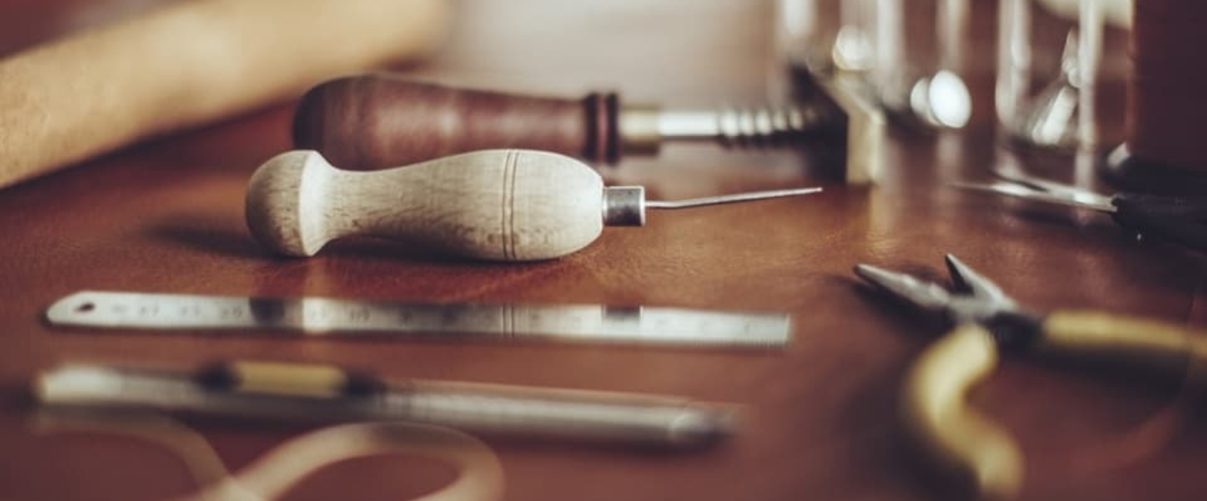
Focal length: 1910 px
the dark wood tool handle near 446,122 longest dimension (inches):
3.5
